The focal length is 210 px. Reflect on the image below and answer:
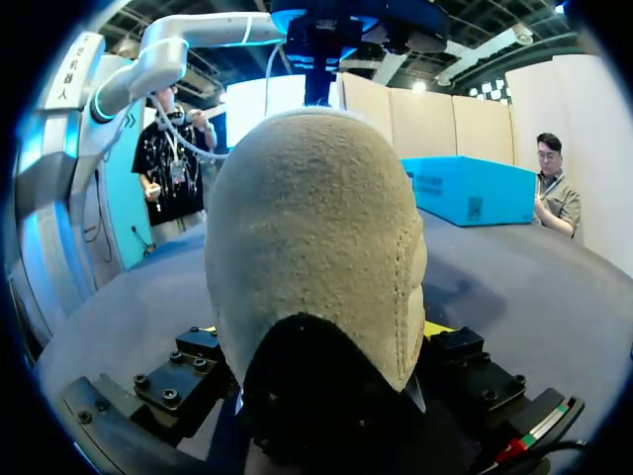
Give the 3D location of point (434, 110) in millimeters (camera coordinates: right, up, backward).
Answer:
(1230, 1576, -1868)

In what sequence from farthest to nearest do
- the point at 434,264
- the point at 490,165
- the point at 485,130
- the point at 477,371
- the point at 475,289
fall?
1. the point at 485,130
2. the point at 490,165
3. the point at 434,264
4. the point at 475,289
5. the point at 477,371

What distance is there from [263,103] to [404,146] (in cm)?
155.5

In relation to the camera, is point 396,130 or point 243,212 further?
point 396,130

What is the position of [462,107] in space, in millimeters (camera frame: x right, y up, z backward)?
(1609, 1663, -1754)

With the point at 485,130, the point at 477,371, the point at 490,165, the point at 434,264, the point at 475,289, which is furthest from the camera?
the point at 485,130

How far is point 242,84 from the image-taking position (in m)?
1.391

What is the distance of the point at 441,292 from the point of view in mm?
173

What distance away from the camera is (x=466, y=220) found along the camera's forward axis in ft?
1.161

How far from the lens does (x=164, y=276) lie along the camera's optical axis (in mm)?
224

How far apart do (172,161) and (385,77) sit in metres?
3.479

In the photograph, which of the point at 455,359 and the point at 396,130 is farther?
the point at 396,130

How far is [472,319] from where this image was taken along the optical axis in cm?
13.1

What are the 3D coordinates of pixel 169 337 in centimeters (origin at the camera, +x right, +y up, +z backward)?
(-13.5, -7.9, -12.2)

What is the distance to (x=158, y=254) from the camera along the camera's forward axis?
0.309m

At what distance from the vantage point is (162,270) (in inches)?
9.55

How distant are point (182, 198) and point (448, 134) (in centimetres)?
267.2

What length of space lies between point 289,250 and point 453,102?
2.867 metres

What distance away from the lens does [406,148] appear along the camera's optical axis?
2080mm

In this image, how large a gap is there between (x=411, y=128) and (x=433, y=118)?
331mm

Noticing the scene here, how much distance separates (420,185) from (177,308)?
1.875 ft

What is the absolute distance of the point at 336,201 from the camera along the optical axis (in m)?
0.050

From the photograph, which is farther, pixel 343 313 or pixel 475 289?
pixel 475 289
